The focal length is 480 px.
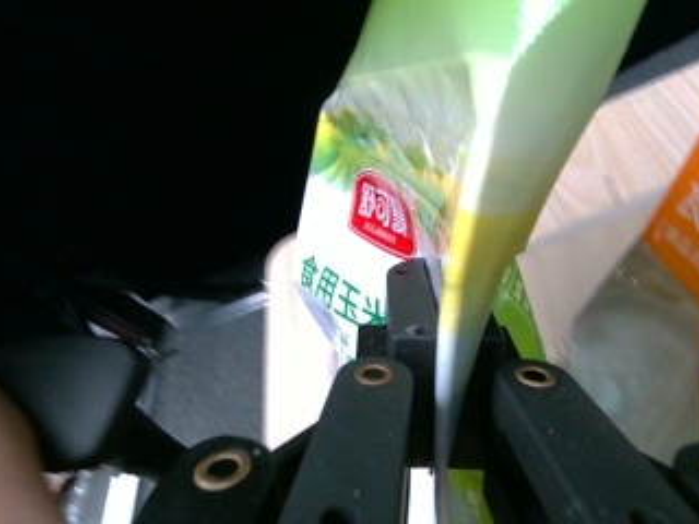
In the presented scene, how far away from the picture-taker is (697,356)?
0.135 m

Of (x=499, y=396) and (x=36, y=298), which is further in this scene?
(x=36, y=298)

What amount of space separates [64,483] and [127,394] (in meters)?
0.058

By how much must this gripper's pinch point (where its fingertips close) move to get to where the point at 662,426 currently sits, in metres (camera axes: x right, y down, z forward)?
(0.081, 0.045, 0.029)

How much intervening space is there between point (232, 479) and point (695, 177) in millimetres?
158

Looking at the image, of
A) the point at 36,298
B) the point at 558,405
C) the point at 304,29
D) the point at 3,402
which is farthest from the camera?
the point at 36,298

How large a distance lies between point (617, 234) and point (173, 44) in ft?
2.391

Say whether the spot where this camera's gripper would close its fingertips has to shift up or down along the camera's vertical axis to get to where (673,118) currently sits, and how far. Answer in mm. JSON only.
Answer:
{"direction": "up", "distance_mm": 98}

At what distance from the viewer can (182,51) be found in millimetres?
764

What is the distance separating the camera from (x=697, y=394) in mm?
131

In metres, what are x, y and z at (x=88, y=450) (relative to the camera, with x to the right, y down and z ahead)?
(-0.159, 0.115, 0.298)

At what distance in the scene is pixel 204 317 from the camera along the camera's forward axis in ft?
4.556

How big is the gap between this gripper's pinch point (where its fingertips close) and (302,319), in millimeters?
242

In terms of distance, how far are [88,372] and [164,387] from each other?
1074 mm

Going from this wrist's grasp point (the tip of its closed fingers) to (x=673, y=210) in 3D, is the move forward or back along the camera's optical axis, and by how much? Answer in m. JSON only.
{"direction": "forward", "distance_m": 0.036}

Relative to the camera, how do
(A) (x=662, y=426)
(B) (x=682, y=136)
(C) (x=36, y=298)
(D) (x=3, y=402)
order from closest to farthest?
(A) (x=662, y=426)
(B) (x=682, y=136)
(D) (x=3, y=402)
(C) (x=36, y=298)

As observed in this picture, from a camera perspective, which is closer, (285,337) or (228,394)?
(285,337)

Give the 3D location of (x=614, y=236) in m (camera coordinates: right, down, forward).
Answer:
(0.151, -0.014, 0.260)

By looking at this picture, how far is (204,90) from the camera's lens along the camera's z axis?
0.820 meters

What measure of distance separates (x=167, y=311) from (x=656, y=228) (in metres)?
1.479

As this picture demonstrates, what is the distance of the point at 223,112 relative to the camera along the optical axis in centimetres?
85.5

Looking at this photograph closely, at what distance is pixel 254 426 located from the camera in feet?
3.635

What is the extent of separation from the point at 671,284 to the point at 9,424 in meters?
0.359

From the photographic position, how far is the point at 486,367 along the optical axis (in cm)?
7.6

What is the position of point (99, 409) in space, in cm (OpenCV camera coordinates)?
(-15.8, 9.4, 31.0)

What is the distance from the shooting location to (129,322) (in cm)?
134.0

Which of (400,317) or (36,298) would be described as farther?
(36,298)
